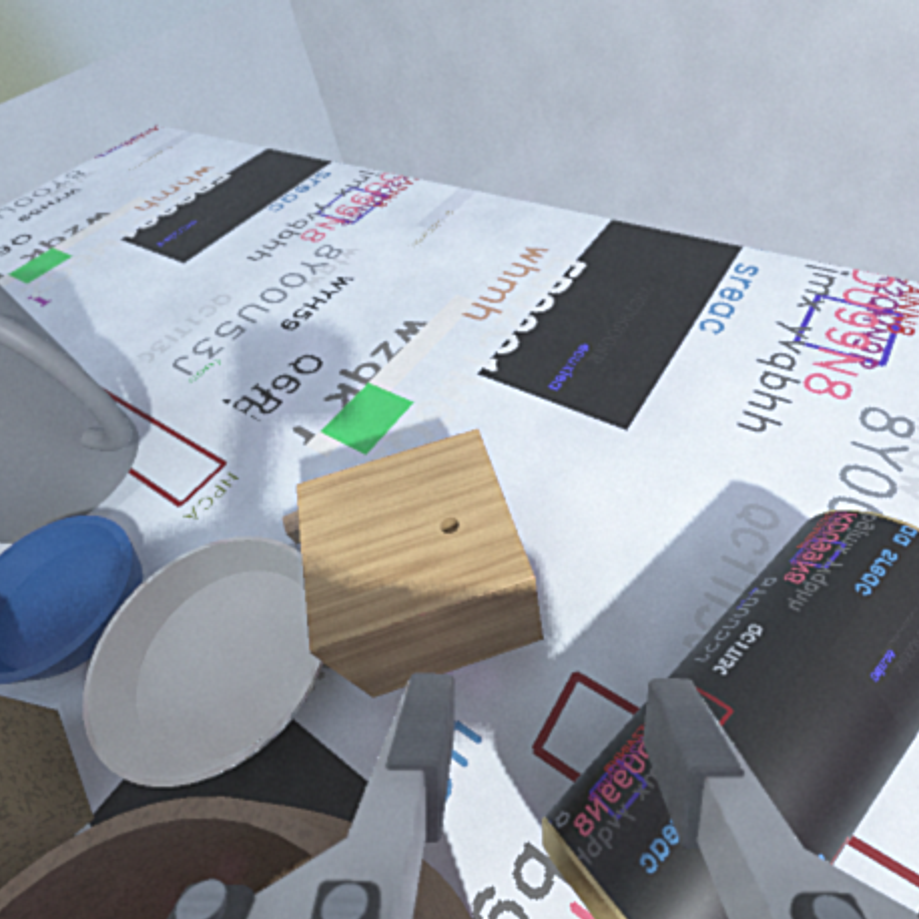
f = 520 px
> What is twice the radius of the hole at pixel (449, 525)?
0.6 centimeters
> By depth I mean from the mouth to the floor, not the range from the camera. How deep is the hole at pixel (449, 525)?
0.7 centimeters
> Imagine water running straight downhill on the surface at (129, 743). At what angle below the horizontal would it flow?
60°
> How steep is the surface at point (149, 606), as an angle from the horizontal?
64°
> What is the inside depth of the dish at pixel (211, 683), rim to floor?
1.4 centimeters
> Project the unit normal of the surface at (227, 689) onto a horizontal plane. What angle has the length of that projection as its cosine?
90°
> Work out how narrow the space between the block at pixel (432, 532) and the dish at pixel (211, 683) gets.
0.7 centimeters
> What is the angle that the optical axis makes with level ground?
51°
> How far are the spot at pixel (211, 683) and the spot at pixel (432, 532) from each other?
11.2 centimeters
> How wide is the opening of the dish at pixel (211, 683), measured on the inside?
8.6 centimeters
